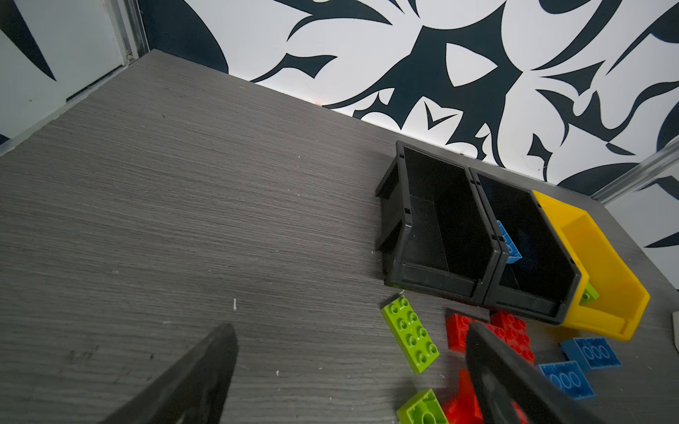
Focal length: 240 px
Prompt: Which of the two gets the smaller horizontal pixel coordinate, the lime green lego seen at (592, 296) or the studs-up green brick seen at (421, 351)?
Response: The studs-up green brick

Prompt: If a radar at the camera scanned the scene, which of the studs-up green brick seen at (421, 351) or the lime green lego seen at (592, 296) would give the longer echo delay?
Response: The lime green lego

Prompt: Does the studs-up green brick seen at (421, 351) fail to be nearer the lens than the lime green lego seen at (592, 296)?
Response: No

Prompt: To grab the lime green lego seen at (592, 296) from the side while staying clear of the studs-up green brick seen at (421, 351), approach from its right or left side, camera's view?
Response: Right

